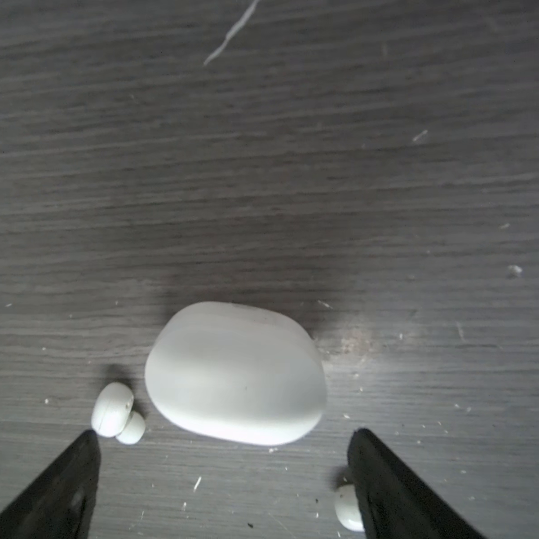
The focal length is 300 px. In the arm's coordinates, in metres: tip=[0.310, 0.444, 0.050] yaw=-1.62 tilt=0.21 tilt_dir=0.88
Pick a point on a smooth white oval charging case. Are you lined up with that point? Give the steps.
Smooth white oval charging case: pixel (233, 367)
Where the gripper would land: (226, 429)
Error right in the image ~ 0.002 m
Error up in the image ~ 0.022 m
Image right, in the arm's axes = (cos(yaw), sin(yaw)) = (cos(-1.62), sin(-1.62)) = (-0.049, -0.999)
Image up, in the arm's axes = (-sin(yaw), cos(yaw)) = (0.999, -0.049)
Move = error right * image right + error up * image up = 0.002 * (-0.049, -0.999) + 0.022 * (0.999, -0.049) = (0.022, -0.003) m
New position = tip + move = (0.310, 0.444) + (0.022, -0.003) = (0.332, 0.441) m
Length of the move = sqrt(0.022**2 + (-0.003)**2) = 0.022 m
Lined up (within 0.02 m)? 0.022 >= 0.02, so no
